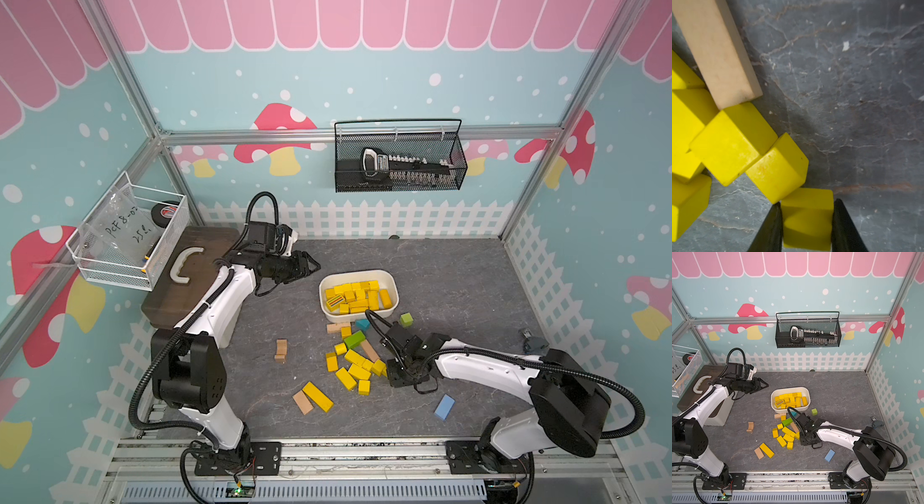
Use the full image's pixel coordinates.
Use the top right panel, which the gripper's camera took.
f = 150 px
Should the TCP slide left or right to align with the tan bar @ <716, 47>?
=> left
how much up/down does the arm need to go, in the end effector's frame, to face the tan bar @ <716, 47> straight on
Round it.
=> up 9 centimetres
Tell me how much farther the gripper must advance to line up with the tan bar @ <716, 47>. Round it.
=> about 3 centimetres
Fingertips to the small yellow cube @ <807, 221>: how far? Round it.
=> about 1 centimetre
